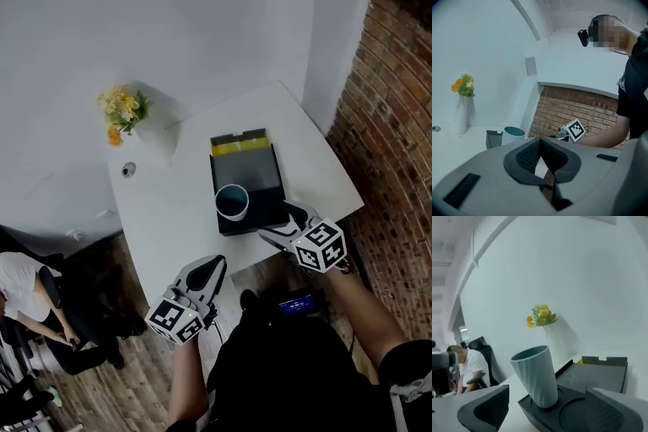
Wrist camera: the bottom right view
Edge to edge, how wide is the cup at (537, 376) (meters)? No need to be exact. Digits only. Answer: 0.06
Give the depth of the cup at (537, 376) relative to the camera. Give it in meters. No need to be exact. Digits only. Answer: 0.16
